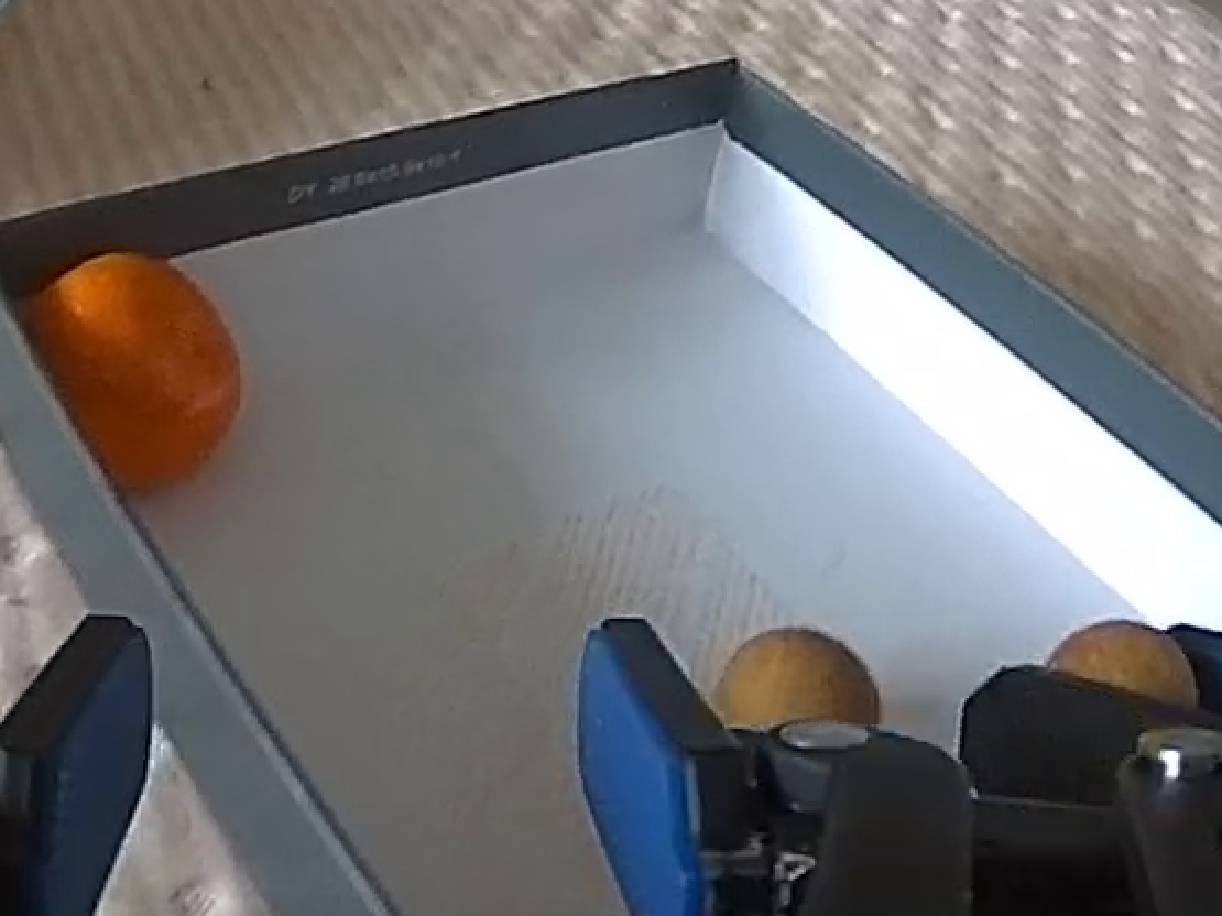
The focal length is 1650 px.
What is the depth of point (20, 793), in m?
0.10
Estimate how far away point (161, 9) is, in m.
0.43
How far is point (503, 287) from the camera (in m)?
0.33
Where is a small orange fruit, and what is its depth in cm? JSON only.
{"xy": [133, 337], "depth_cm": 26.2}
